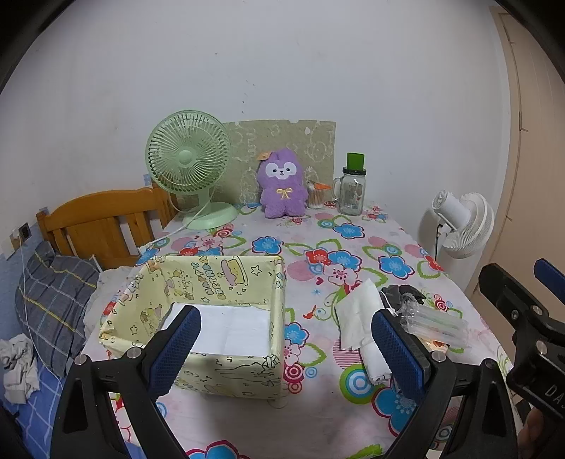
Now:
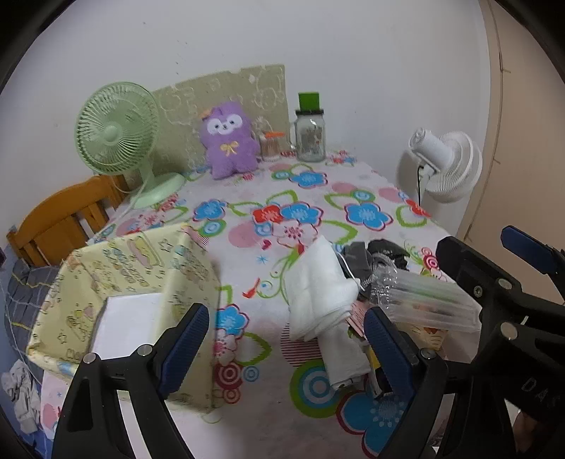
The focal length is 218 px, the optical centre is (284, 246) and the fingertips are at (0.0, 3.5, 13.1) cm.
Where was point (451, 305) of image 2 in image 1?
[453, 329]
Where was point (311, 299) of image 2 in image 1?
[361, 321]
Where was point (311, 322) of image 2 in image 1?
[361, 337]
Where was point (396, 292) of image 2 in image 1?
[417, 317]
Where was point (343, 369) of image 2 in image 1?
[379, 369]
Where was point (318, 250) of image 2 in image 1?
[367, 288]
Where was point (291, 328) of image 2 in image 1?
[342, 341]
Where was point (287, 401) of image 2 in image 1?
[338, 391]
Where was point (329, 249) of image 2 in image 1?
[374, 288]
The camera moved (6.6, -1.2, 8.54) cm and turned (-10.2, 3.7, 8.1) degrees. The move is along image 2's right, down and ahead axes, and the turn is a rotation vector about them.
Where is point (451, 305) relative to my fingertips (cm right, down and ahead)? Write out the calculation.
In image 1: (453, 329)
Lens distortion: too large to triangulate
Depth by eye ~ 13.8 cm
Right of the camera ~ 14.0 cm
Down from the camera ~ 4.9 cm
Offset = (right, down, depth) - fingertips = (14.0, 4.9, 13.8) - (0.0, 3.5, 13.1) = (14.0, 1.4, 0.7) cm
If I closed now, would that point be between the fingertips? no
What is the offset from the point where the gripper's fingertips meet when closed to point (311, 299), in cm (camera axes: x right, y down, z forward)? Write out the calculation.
In image 1: (361, 321)
Lens distortion: too large to triangulate
Depth by eye ~ 18.2 cm
Right of the camera = (x - centre x) * depth / focal length = (311 - 284) * 18.2 / 218 = 2.3 cm
Down from the camera = (y - centre y) * depth / focal length = (299 - 246) * 18.2 / 218 = 4.4 cm
Offset = (right, down, depth) - fingertips = (2.3, 4.4, 18.2) - (0.0, 3.5, 13.1) = (2.3, 0.9, 5.1) cm
If I closed now, would that point be between the fingertips? no
